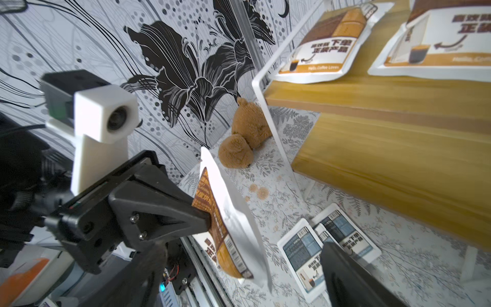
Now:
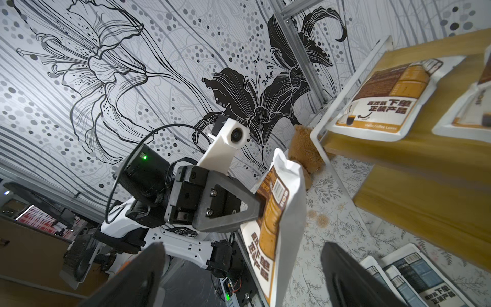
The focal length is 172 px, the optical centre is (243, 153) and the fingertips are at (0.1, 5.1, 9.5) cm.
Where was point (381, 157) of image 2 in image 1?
[322, 102]
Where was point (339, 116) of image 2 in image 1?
[283, 64]
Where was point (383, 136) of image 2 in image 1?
[325, 77]
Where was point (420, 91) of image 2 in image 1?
[359, 31]
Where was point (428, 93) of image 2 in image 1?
[365, 36]
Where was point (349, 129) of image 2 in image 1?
[292, 75]
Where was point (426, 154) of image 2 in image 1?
[363, 93]
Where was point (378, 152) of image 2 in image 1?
[319, 97]
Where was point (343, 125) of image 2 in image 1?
[286, 72]
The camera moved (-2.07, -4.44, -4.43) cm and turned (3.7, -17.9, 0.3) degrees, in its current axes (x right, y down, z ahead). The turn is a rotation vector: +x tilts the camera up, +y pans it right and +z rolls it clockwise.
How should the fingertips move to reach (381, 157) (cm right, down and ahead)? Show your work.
Match in image 1: (322, 102)
Lens distortion: small
Corrected for the turn = (322, 102) rotated by (-3.7, 17.9, -0.3) degrees = (398, 103)
Shift in y = 103 - 157 = -54 px
Pixels from centre = 103 - 153 = -50 px
Depth = (focal length · move down - pixels from centre · move ahead) / shift = (172 · (-4.44) - (-50) · (-4.43)) / (-54) = (-763.68 - 221.5) / (-54) = -985.18 / (-54) = 18.2 cm
Right of the camera = (x - centre x) · depth / focal length = (381 - 243) · 18.2 / 172 = 14.6 cm
Down from the camera = (y - centre y) · depth / focal length = (157 - 153) · 18.2 / 172 = 0.4 cm
From the fingertips = (right, down, depth) - fingertips = (14.6, 0.4, 18.2) - (0.1, 5.1, 9.5) = (14.5, -4.7, 8.7) cm
Between the fingers? no
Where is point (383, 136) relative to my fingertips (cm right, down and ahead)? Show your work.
Match in image 1: (325, 77)
Lens distortion: small
Corrected for the turn = (325, 77) rotated by (-3.7, 17.9, -0.3) degrees = (401, 73)
Shift in y = 73 - 136 = -63 px
Pixels from centre = 73 - 153 = -80 px
Depth = (focal length · move down - pixels from centre · move ahead) / shift = (172 · (-4.44) - (-80) · (-4.43)) / (-63) = (-763.68 - 354.4) / (-63) = -1118.08 / (-63) = 17.7 cm
Right of the camera ≈ 14.5 cm
Down from the camera ≈ -1.6 cm
From the fingertips = (right, down, depth) - fingertips = (14.5, -1.6, 17.7) - (0.1, 5.1, 9.5) = (14.4, -6.7, 8.2) cm
Between the fingers? no
